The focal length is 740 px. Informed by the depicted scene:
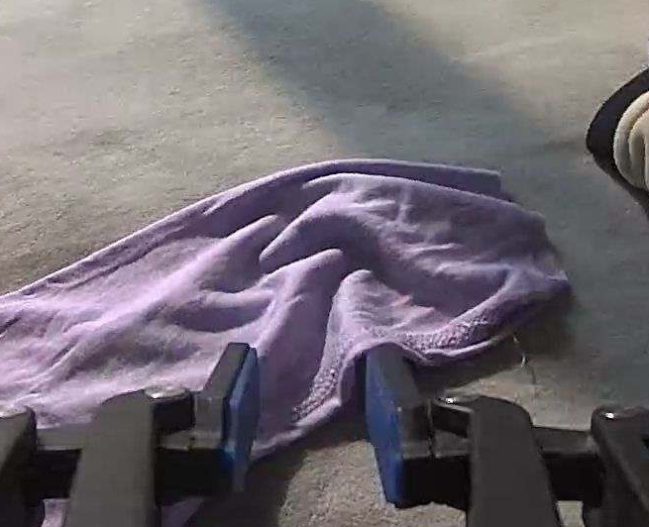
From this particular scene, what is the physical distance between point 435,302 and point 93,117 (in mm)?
164

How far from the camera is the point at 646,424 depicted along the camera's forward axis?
0.287 ft

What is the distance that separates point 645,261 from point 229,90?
0.17m

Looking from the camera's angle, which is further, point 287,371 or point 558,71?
point 558,71

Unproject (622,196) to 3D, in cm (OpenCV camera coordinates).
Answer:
(9.6, -2.0, 22.3)

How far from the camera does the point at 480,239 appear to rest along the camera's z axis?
0.21 meters

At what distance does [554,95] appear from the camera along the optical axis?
0.26 meters

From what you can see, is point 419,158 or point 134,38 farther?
point 134,38

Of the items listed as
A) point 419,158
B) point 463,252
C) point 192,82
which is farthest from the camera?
point 192,82

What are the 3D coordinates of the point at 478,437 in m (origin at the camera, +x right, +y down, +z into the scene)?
(0.019, 0.022, 0.089)

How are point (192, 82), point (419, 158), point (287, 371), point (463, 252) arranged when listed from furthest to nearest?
1. point (192, 82)
2. point (419, 158)
3. point (463, 252)
4. point (287, 371)

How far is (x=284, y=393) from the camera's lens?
171 millimetres

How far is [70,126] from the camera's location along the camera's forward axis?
0.28 meters

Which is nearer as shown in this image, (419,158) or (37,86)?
(419,158)

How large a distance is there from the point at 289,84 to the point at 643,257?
0.15 m

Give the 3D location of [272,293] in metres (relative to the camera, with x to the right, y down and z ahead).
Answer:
(-0.013, 0.008, 0.183)

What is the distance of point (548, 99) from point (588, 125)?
0.02 metres

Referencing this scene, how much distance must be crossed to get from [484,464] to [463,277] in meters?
0.12

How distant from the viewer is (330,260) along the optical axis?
20.2 cm

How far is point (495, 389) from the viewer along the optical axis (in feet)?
0.60

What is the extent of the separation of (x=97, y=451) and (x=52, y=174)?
0.663ft

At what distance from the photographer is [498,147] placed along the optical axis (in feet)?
0.80

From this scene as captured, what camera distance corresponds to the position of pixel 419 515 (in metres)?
0.17
